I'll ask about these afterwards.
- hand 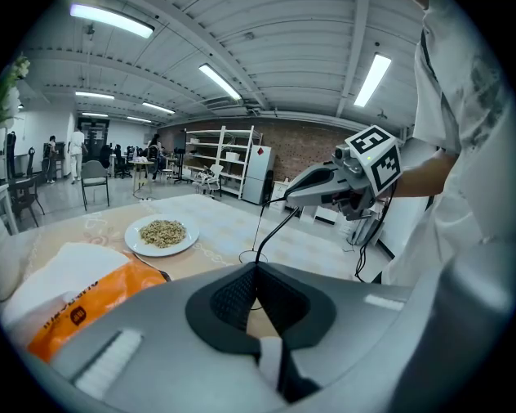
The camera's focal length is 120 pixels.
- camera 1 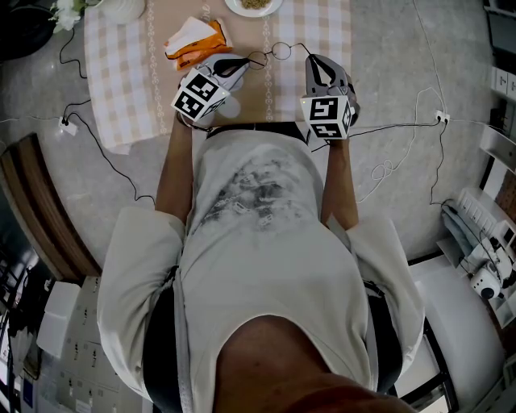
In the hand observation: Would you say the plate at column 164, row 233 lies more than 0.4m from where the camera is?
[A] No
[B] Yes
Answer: [A]
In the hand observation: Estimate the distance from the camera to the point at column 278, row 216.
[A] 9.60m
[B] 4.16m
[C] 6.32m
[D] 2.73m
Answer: [D]
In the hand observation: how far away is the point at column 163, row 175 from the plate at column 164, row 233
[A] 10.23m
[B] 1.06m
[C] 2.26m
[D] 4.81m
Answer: [D]
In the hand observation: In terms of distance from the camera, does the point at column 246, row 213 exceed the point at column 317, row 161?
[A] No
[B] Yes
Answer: [A]
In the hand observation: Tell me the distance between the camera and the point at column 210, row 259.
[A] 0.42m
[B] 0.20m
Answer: [B]
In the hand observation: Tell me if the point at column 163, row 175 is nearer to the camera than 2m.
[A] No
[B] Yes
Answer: [A]
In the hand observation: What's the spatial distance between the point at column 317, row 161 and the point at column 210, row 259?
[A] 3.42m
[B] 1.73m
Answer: [A]
